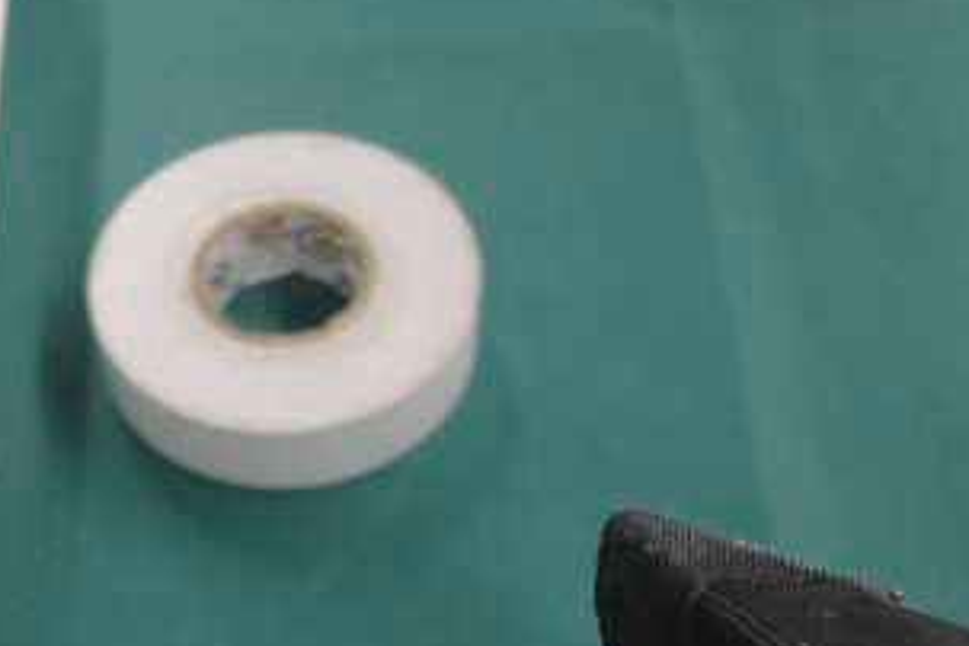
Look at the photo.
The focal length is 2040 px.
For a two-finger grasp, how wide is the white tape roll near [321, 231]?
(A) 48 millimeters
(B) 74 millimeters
(B)
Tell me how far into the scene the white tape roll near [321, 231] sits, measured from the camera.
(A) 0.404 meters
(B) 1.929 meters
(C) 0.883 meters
(A)
